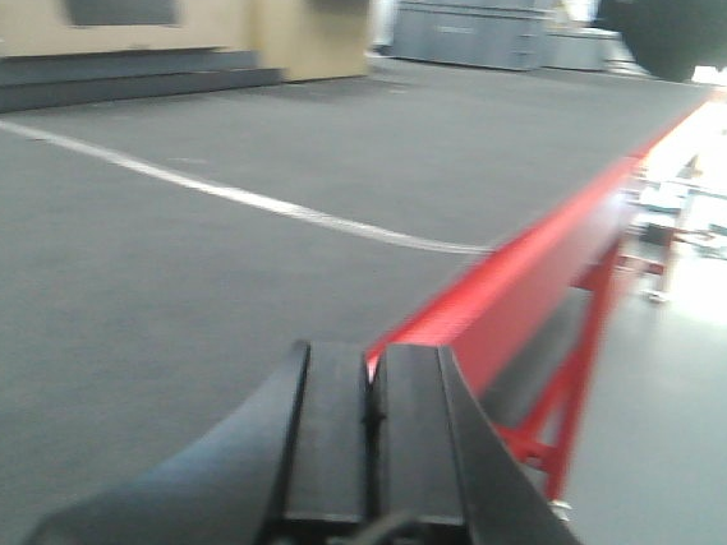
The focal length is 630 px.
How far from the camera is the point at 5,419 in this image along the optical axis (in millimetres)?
322

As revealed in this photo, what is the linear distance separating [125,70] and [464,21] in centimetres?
140.3

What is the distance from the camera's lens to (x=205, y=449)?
0.085m

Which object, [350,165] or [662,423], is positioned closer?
[350,165]

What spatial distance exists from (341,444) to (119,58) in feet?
3.785

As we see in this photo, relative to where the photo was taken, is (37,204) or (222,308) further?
(37,204)

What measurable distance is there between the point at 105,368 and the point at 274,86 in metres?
1.196

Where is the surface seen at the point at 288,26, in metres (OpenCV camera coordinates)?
(-0.170, -0.556, 1.406)

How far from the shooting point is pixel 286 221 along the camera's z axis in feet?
2.048

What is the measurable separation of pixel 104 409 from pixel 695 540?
136.1 cm

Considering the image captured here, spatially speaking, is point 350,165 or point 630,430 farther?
point 630,430

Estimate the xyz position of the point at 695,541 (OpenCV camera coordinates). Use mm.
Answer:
(674, 547, 1316)

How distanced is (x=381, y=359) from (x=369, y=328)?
316 millimetres

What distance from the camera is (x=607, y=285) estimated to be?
3.624ft

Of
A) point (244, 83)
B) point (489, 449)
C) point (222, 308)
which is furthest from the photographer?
point (244, 83)

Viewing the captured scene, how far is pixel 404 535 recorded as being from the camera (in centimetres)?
7.5

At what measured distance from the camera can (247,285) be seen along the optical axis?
0.484 meters

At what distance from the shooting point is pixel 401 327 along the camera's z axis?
0.431 metres

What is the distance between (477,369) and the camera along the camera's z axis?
19.72 inches

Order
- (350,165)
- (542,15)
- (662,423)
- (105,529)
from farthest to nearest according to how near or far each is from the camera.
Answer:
(542,15), (662,423), (350,165), (105,529)

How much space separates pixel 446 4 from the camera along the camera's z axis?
85.21 inches

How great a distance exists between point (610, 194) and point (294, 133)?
1.566ft

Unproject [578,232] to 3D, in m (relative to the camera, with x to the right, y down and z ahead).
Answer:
(0.248, -0.046, 0.734)
